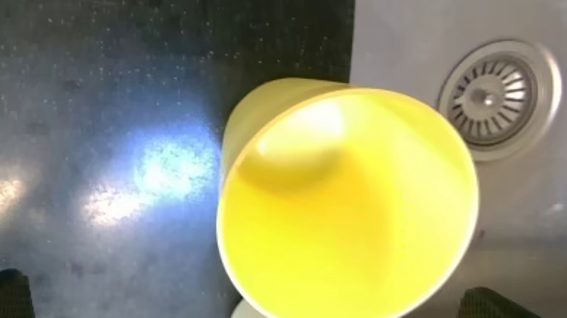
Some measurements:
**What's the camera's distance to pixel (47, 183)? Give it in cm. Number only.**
19.4

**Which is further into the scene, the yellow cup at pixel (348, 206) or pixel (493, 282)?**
pixel (493, 282)

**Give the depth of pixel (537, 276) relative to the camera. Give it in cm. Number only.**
27.6

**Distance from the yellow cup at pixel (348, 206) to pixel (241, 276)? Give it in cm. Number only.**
7.6

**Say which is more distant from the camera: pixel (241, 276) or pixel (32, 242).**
pixel (32, 242)

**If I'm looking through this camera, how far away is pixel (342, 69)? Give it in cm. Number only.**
21.2

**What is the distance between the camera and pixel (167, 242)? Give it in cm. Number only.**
21.6

